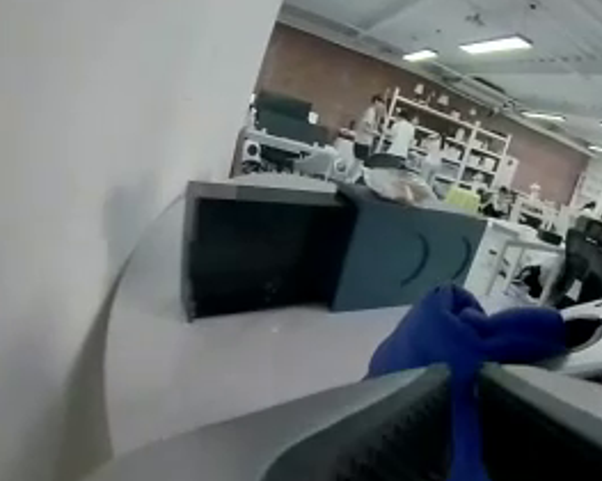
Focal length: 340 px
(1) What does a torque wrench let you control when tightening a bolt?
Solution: The amount of torque applied.
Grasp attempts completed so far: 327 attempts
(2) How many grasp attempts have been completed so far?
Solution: So far, 327 grasp attempts have been completed.
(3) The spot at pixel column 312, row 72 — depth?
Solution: around 502.4 cm
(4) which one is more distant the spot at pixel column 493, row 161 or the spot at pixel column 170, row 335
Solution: the spot at pixel column 493, row 161
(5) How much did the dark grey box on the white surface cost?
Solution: Can't tell from the photo.
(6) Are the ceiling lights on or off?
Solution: They are on.
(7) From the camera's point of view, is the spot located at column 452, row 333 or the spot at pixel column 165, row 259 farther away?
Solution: the spot at pixel column 165, row 259
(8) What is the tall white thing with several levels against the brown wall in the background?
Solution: It is a shelving unit with various items on it.
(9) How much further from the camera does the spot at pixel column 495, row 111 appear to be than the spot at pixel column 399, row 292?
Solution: around 348.8 cm
